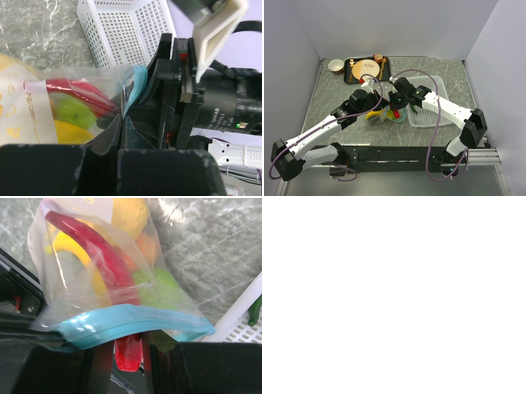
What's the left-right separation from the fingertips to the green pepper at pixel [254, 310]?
The arm's lateral step to align the jaws with the green pepper at pixel [254, 310] is 183 mm right.
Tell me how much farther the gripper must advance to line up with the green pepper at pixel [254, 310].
Moving straight along its axis, the tool tip reaches the level of the green pepper at pixel [254, 310] after 53 mm.
